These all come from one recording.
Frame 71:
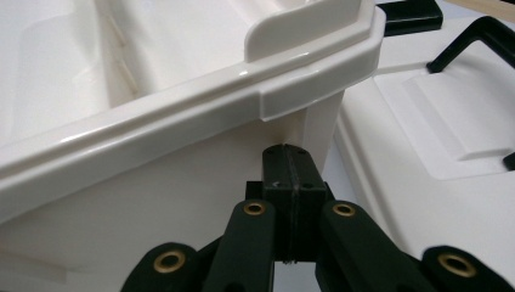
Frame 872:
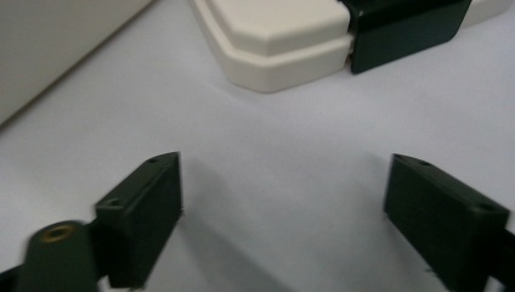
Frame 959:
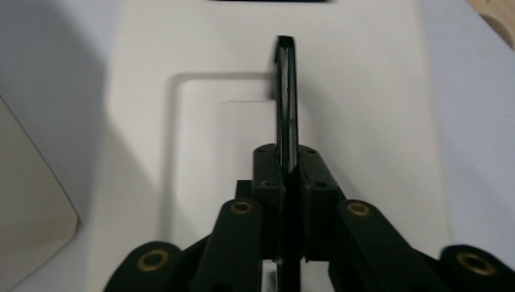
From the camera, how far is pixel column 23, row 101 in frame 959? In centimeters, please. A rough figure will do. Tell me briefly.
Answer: About 16 cm.
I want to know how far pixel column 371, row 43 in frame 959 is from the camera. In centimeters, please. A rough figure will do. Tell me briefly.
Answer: 16 cm, roughly.
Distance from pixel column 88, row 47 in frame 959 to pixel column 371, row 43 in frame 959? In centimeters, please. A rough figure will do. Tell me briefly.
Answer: Looks like 18 cm.
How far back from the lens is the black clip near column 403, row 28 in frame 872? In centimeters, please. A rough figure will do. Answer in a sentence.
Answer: I'd say 12 cm.
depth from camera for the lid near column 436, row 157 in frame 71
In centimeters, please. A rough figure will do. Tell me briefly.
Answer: About 17 cm.
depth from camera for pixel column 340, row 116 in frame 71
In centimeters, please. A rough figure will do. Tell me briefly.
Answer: 20 cm.
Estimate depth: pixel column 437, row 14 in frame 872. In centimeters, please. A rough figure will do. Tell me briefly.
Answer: 13 cm or so.
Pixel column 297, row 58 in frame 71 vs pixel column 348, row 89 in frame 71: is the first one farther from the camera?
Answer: no
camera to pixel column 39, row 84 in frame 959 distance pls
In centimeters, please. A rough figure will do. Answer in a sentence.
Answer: It's roughly 17 cm from the lens.
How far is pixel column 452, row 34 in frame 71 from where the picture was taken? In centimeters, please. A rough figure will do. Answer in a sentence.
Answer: Its depth is about 25 cm.
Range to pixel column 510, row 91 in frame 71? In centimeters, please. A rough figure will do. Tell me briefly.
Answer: 20 cm.
